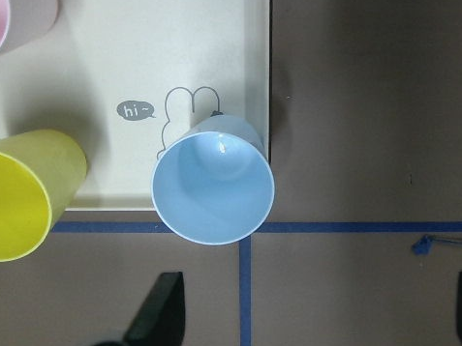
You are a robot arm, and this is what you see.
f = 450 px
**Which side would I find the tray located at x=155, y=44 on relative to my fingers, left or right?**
Left

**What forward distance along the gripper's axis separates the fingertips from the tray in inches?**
7.4 inches

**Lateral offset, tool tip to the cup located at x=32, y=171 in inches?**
Left: 6.7 inches

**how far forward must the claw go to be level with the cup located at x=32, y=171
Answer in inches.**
4.4 inches

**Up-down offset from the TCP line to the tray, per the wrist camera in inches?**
Up: 3.7 inches

